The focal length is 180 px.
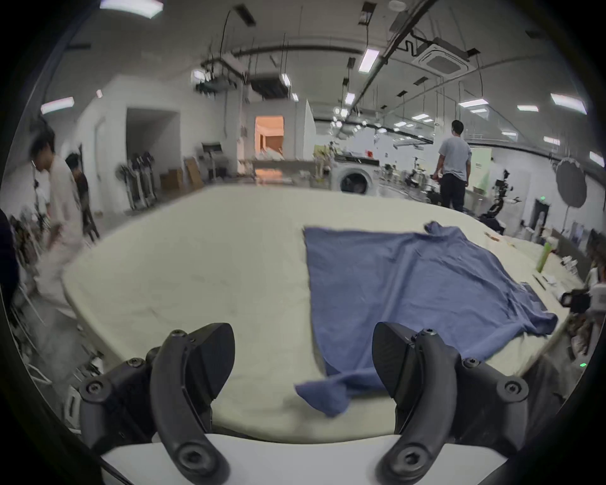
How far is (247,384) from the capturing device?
0.523 feet

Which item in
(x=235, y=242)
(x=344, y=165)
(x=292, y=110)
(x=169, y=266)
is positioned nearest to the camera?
(x=169, y=266)

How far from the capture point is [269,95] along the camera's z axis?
5.04m

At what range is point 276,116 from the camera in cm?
581.1

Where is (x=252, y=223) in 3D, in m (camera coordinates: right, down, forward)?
(-0.166, -0.062, 0.560)

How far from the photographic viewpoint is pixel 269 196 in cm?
90.1

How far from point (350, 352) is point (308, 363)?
0.189 feet

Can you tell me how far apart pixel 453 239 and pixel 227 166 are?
6981 millimetres

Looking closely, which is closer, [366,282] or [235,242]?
[366,282]

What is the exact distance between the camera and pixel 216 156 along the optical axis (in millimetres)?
5137

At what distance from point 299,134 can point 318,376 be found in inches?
287.76

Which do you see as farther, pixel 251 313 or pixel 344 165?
pixel 344 165

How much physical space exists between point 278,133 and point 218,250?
7195mm

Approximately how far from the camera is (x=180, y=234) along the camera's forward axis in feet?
1.52

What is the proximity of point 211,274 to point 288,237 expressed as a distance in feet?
0.75

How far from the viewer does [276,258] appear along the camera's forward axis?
1.287ft

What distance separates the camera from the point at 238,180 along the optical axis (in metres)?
5.45

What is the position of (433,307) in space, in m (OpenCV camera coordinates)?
(0.246, 0.122, 0.266)

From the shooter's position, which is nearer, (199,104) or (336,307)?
(336,307)

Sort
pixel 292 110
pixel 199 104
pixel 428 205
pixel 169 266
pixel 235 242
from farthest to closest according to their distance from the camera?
pixel 292 110 > pixel 199 104 > pixel 428 205 > pixel 235 242 > pixel 169 266

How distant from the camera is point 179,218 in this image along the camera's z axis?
573 millimetres

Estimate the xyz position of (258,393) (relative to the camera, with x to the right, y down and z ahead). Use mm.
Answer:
(-51, 171, 151)

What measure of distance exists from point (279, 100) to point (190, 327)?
305.77 inches
